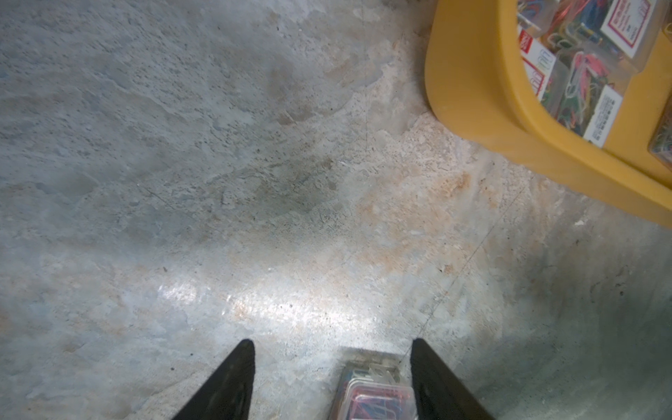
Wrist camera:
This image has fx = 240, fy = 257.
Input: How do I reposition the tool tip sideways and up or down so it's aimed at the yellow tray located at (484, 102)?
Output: 68 millimeters to the right and 82 millimeters up to line up with the yellow tray.
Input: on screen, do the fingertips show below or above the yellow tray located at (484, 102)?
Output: The fingertips appear below the yellow tray located at (484, 102) in the frame.
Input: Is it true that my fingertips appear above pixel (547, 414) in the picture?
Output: Yes.
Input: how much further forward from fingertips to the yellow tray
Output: Estimated 52 millimeters.
